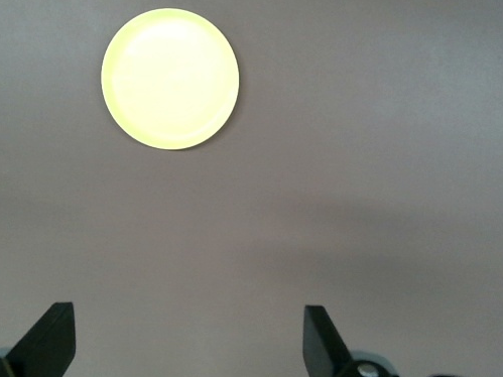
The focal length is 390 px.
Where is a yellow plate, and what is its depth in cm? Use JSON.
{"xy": [170, 73], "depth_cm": 53.4}
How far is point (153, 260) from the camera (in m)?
0.588
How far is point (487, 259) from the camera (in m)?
0.572
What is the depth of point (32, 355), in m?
0.115
